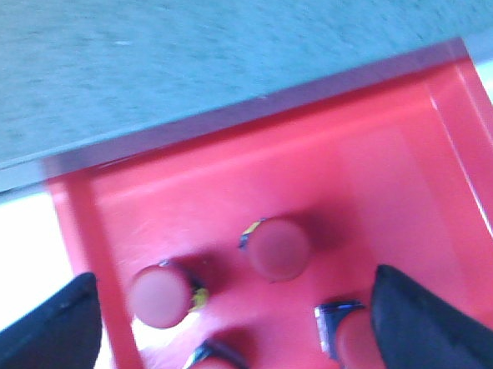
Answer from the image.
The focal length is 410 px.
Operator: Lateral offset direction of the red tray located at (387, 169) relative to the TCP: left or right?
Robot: Right.
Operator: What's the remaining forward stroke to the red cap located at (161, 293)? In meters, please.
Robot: 0.103 m.
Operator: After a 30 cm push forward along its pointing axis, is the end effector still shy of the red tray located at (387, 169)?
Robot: No.
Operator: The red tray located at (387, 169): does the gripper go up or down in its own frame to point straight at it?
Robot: Down.
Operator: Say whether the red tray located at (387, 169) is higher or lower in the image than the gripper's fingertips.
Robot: Higher.
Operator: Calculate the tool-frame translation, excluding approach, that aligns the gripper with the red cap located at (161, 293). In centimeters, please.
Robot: Left 4.5 cm, down 6.9 cm.
